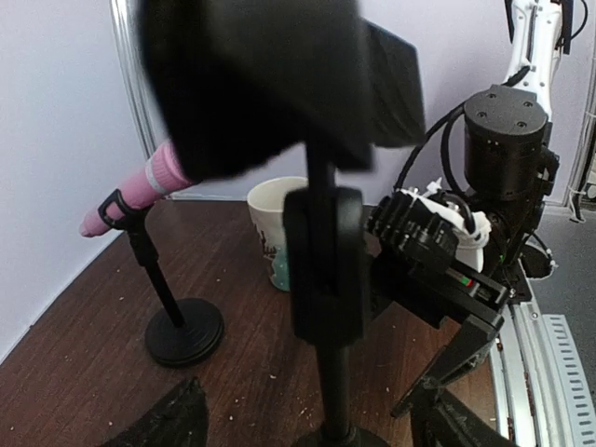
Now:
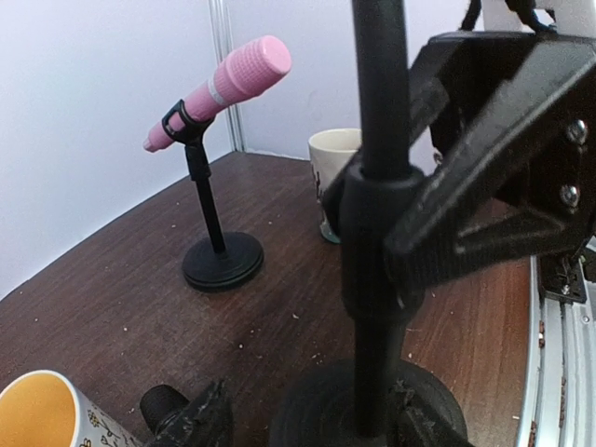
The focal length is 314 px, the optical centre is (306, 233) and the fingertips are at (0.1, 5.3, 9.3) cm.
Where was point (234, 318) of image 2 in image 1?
[214, 390]
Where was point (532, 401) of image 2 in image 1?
[503, 401]
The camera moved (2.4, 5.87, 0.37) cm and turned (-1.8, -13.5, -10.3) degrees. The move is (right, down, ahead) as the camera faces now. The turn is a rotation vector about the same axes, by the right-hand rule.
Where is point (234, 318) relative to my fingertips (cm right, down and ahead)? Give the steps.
Match in image 1: (214, 390)
Lens distortion: too large to triangulate
Depth by eye ≈ 33.3 cm
Right of the camera ≈ -8.0 cm
Down from the camera ≈ 9.4 cm
From the fingertips = (right, down, depth) − fingertips = (-8.0, 9.4, 33.3) − (0.1, 5.3, 9.3) = (-8.1, 4.1, 24.0) cm
If I closed now, would that point be between the fingertips? no
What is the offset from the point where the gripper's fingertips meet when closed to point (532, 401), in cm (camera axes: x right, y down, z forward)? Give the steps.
Match in image 1: (503, 401)
Lens distortion: too large to triangulate
Depth by eye ≈ 20.5 cm
Right of the camera ≈ 20.5 cm
Down from the camera ≈ 15.3 cm
From the fingertips = (right, down, depth) − fingertips = (20.5, 15.3, 20.5) − (0.1, 5.3, 9.3) = (20.4, 10.0, 11.2) cm
If I closed now, would that point be between the fingertips? no
